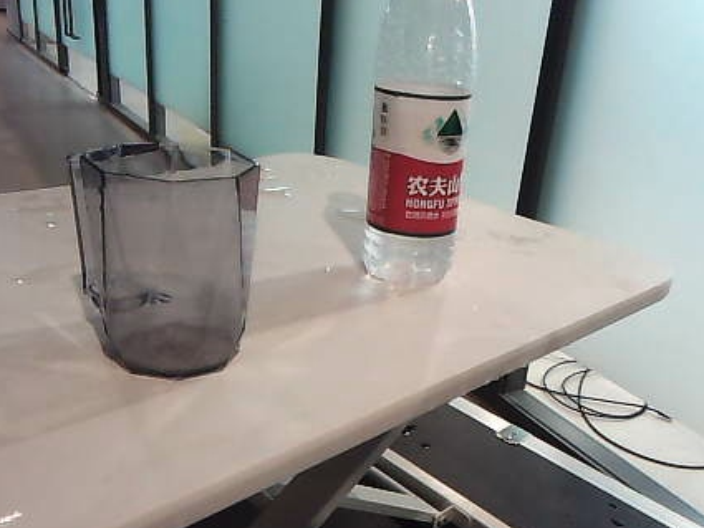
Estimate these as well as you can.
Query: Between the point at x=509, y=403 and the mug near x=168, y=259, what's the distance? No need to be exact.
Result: about 1545 mm
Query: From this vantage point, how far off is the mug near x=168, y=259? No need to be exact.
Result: about 349 mm
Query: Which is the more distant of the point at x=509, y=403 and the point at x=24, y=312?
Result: the point at x=509, y=403
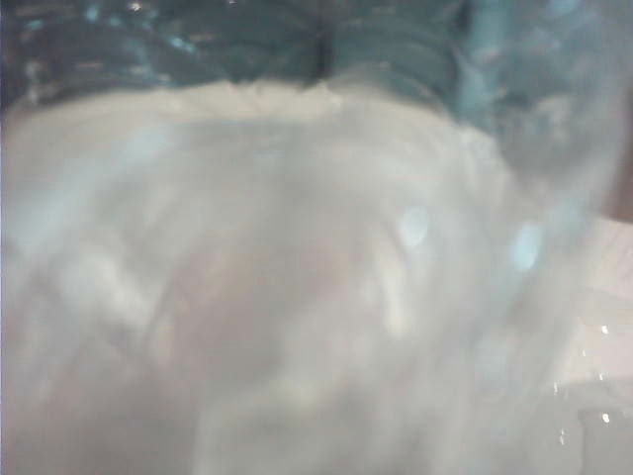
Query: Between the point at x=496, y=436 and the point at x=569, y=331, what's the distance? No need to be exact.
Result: about 81 mm
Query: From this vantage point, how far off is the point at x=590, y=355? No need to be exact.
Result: about 212 mm
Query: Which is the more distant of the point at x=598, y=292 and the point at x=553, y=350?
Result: the point at x=598, y=292
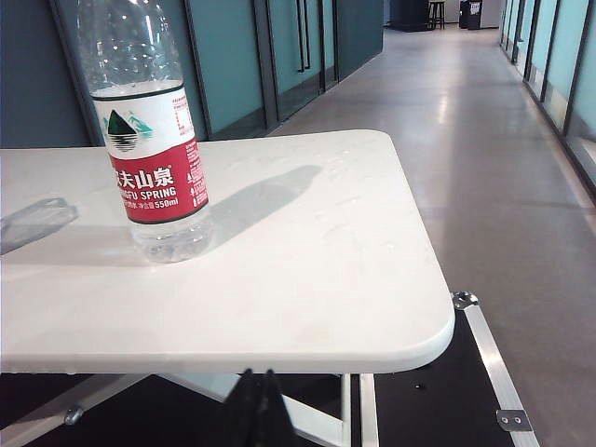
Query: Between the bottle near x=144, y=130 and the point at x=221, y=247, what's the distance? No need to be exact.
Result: about 110 mm
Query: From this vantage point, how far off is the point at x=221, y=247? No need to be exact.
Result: about 346 mm
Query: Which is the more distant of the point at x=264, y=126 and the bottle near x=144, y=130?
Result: the point at x=264, y=126
